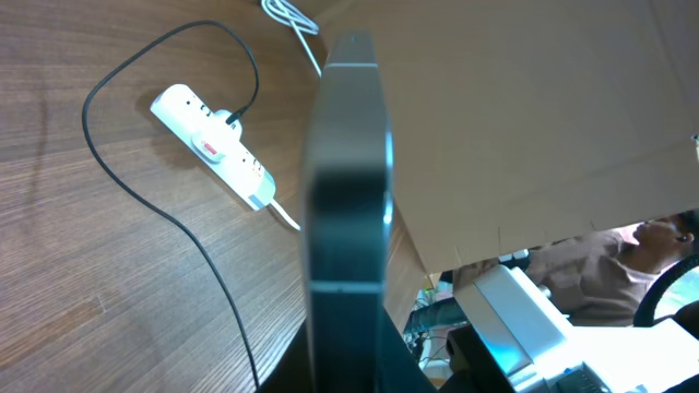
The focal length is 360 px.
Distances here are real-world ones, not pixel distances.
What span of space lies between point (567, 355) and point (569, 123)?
2.672 ft

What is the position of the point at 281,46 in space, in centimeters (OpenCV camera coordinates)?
(-15.0, -33.0, 77.0)

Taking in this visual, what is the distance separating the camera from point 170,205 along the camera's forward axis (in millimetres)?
431

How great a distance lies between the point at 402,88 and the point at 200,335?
2.329 feet

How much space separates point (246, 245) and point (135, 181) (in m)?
0.167

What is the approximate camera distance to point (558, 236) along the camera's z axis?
34.25 inches

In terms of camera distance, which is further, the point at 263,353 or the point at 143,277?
the point at 263,353

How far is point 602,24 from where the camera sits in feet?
2.269

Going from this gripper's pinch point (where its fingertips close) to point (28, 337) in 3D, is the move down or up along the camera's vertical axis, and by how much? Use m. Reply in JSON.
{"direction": "down", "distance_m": 0.081}

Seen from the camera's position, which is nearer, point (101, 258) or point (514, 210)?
point (101, 258)

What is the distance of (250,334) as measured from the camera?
466 mm

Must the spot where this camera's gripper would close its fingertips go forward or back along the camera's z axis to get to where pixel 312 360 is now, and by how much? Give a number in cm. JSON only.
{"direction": "back", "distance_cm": 3.5}

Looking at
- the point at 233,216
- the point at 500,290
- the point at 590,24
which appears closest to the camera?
the point at 500,290

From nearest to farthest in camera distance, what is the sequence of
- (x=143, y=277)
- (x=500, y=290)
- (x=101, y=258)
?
(x=500, y=290) < (x=101, y=258) < (x=143, y=277)

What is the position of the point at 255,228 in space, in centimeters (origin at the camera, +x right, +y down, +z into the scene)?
(-14.3, 4.7, 53.4)

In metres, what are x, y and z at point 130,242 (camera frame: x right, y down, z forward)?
(-0.235, 0.048, 0.377)

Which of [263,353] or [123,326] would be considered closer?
[123,326]

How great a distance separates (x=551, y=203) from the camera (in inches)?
33.43

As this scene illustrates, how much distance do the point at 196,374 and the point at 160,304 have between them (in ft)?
0.293

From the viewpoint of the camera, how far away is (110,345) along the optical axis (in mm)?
332

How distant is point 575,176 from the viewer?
0.808m

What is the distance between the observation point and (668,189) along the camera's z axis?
0.752m

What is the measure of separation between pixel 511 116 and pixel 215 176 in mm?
661

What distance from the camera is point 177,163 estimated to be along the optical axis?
45.8cm

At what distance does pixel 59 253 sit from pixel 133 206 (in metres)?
0.086

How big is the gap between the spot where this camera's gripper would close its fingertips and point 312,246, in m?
0.051

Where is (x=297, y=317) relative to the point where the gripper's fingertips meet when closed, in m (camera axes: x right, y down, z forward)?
(-0.081, 0.152, 0.454)
